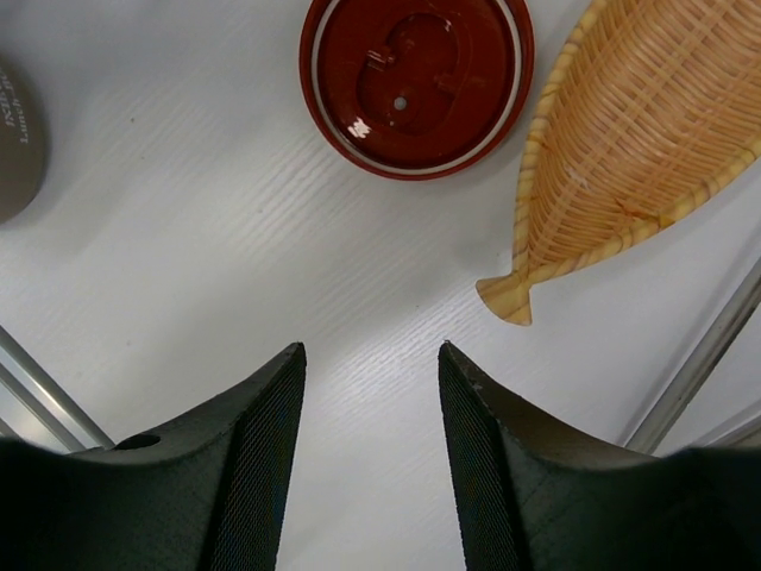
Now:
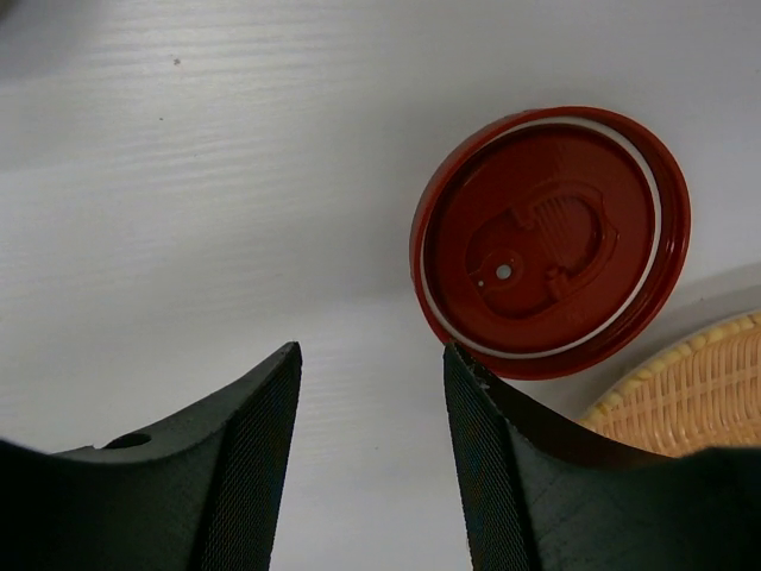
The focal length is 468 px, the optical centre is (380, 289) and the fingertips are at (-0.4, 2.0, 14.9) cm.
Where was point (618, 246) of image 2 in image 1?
[465, 20]
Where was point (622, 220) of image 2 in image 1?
[450, 4]
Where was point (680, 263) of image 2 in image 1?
out of view
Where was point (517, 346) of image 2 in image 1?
[455, 150]
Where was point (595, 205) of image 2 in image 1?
[425, 10]
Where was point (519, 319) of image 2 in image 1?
[436, 127]
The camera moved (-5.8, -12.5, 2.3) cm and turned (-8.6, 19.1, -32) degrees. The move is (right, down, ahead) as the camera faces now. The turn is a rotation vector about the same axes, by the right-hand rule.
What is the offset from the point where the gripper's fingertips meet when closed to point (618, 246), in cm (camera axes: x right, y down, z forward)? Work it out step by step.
Match in image 1: (465, 20)
Lens distortion: small
Corrected for the turn = (465, 20) rotated by (8.6, -19.1, 32) degrees = (470, -11)
Shift in y = -11 - 246 = -257 px
Pixels from centre = -11 - 289 = -300 px
Depth = (focal length * move down - pixels from centre * move ahead) / shift = (468 * (-12.5) - (-300) * 2.3) / (-257) = (-5850 - (-690)) / (-257) = -5160 / (-257) = 20.1 cm
Right of the camera = (x - centre x) * depth / focal length = (618 - 380) * 20.1 / 468 = 10.2 cm
Down from the camera = (y - centre y) * depth / focal length = (246 - 289) * 20.1 / 468 = -1.8 cm
Offset = (right, down, depth) - fingertips = (10.2, -1.8, 20.1) - (-0.4, 2.0, 14.9) = (10.6, -3.8, 5.2) cm
Between the fingers? no
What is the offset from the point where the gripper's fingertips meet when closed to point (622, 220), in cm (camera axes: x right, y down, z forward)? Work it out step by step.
Match in image 1: (450, 4)
Lens distortion: small
Corrected for the turn = (450, 4) rotated by (8.6, -19.1, 32) degrees = (468, -36)
Shift in y = -36 - 220 = -256 px
Pixels from centre = -36 - 289 = -325 px
Depth = (focal length * move down - pixels from centre * move ahead) / shift = (468 * (-12.5) - (-325) * 2.3) / (-256) = (-5850 - (-747.5)) / (-256) = -5102.5 / (-256) = 19.9 cm
Right of the camera = (x - centre x) * depth / focal length = (622 - 380) * 19.9 / 468 = 10.3 cm
Down from the camera = (y - centre y) * depth / focal length = (220 - 289) * 19.9 / 468 = -2.9 cm
Offset = (right, down, depth) - fingertips = (10.3, -2.9, 19.9) - (-0.4, 2.0, 14.9) = (10.7, -4.9, 5.0) cm
Between the fingers? no
